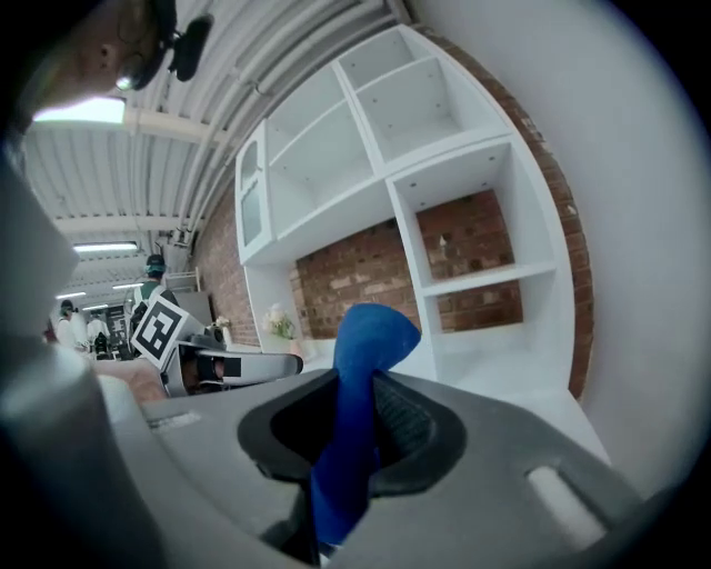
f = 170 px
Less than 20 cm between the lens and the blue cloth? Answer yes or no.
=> Yes.
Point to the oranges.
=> No oranges in view.
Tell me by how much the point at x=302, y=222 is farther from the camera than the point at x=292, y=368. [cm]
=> 31.0 cm.
